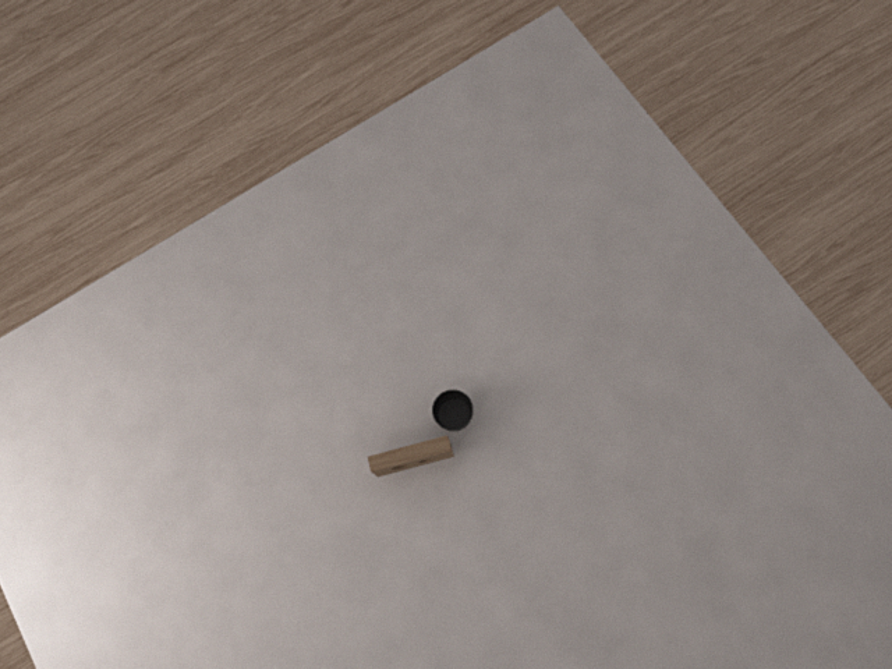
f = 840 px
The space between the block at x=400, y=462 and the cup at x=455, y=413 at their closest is 0.4 inches.
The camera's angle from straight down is 17°.
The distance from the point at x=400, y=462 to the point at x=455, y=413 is 4.5 inches.
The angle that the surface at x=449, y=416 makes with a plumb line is 89°.
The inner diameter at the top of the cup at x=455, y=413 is 2.1 inches.
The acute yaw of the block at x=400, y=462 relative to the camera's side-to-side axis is 14°.
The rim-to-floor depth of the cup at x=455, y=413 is 1.4 inches.
